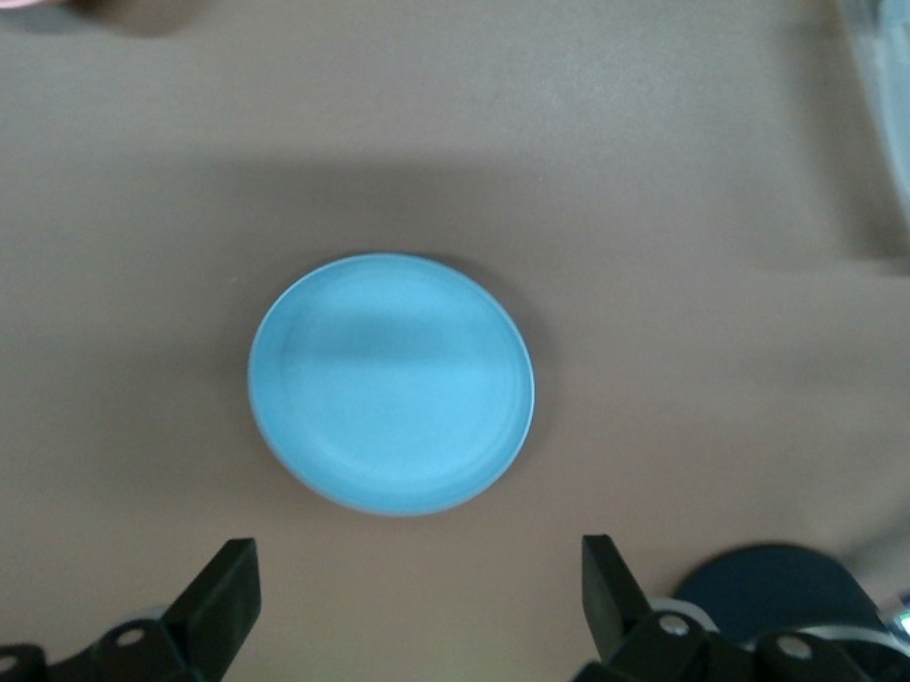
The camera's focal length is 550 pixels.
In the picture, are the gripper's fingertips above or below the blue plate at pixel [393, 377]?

below

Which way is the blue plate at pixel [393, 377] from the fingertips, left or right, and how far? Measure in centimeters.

3.4 centimeters left

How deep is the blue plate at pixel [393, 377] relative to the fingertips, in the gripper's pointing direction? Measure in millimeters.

239 millimeters

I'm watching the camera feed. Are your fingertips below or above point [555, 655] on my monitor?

above

